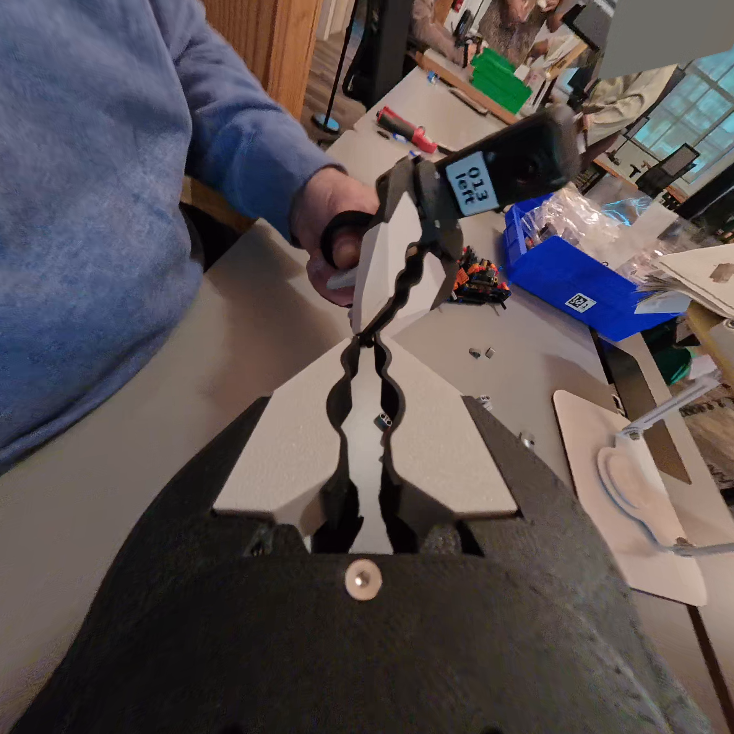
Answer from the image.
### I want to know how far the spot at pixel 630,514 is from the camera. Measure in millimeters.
348 millimeters

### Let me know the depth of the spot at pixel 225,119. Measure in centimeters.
26.1 centimeters

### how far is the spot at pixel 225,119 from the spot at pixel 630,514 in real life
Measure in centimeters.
56.8 centimeters

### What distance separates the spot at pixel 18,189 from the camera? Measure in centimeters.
13.7 centimeters

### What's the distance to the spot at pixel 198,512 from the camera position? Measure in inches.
2.5 inches

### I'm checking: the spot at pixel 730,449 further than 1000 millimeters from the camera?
yes

